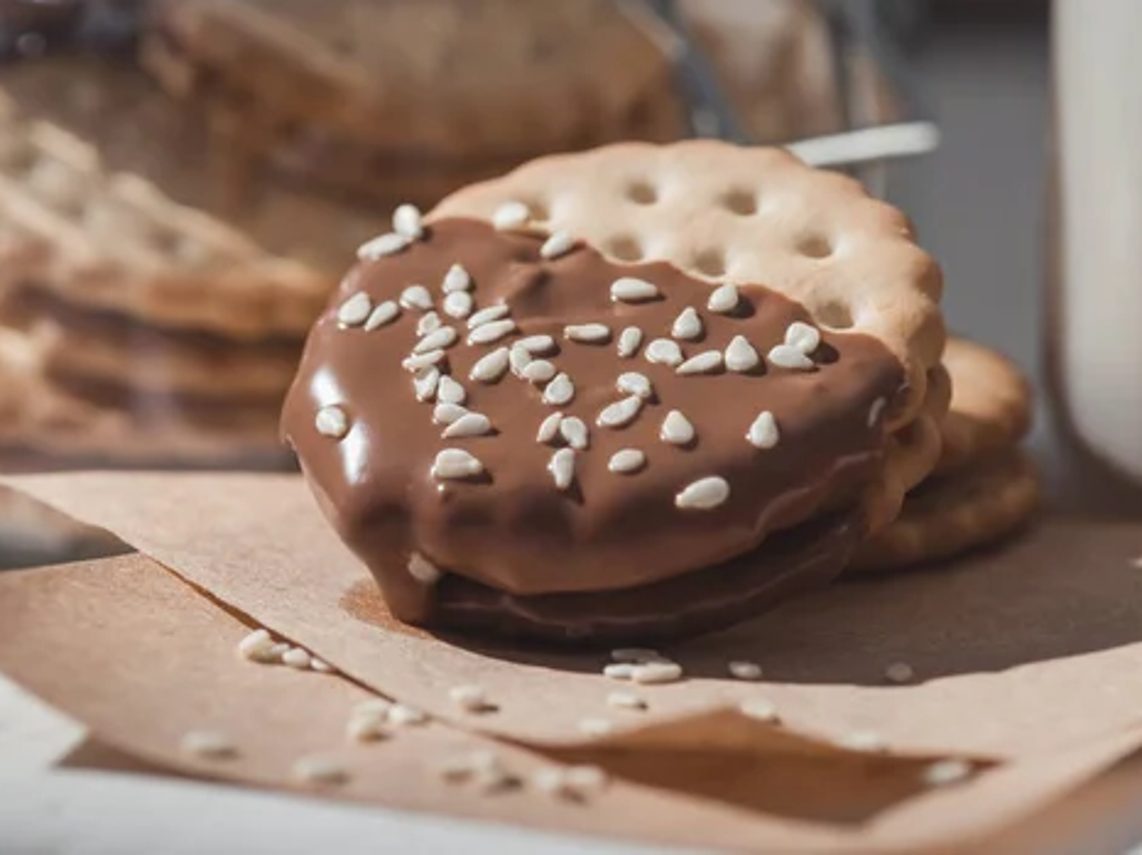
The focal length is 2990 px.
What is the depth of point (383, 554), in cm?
23.4
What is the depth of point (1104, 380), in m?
0.278
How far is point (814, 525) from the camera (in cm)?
23.5
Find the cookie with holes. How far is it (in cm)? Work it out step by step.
Location: (621, 393)
Opposite edges: (302, 461), (939, 324)
Size in pixels = √((939 - 302)² + (461 - 324)²) = 652 px
Physical size ≈ 5.2 cm
Distance from the camera = focal length · physical size / size in pixels = 2990 · 5.2 / 652 = 23.8 cm
